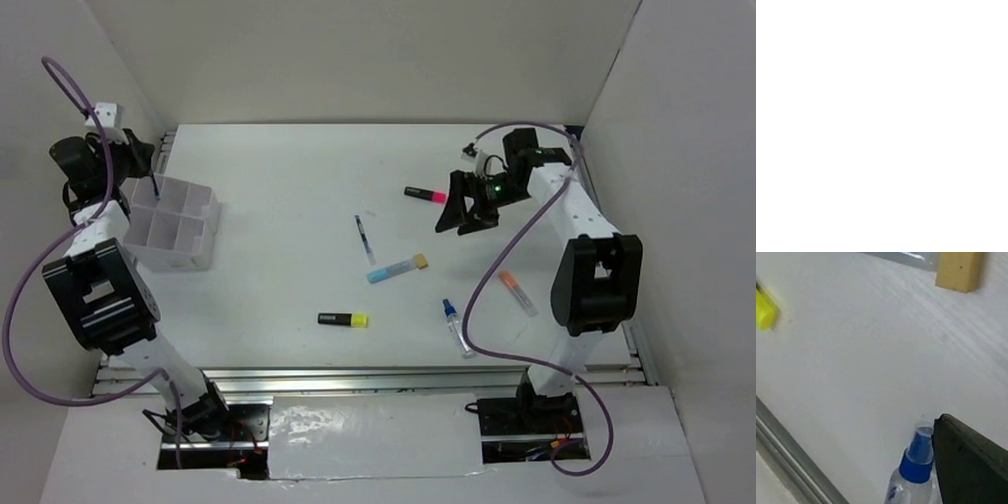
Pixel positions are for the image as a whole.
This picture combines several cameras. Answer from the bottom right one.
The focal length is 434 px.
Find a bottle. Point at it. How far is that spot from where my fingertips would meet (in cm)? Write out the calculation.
Where the fingertips would meet: at (819, 422), depth ≈ 14.9 cm
Bottle: at (906, 503), depth ≈ 31.5 cm
Ahead = object depth - fingertip depth = 31.5 - 14.9 = 16.6 cm
Right of the fingertips ≈ 5.7 cm
Down from the fingertips ≈ 8.1 cm
Distance = sqrt(ahead^2 + right^2 + down^2) = sqrt(16.6^2 + 5.7^2 + 8.1^2) = 19.3 cm
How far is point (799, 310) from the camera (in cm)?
37.2
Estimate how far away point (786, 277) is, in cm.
37.2
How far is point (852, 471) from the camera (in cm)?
38.5
